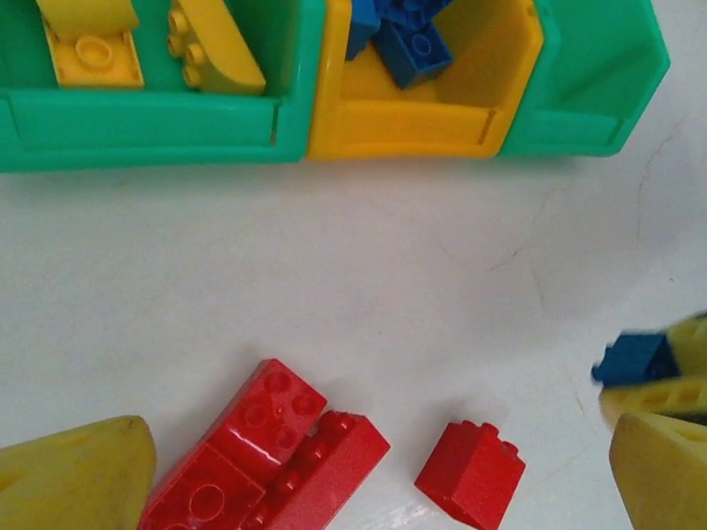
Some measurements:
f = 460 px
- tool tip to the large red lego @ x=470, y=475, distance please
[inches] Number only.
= 5.7
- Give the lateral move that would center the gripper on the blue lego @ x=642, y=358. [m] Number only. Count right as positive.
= +0.109
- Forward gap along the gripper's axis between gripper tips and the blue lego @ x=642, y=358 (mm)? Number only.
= 86
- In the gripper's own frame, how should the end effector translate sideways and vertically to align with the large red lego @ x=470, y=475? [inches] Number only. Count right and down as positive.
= +1.7, +4.3
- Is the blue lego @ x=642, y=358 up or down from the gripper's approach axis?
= down
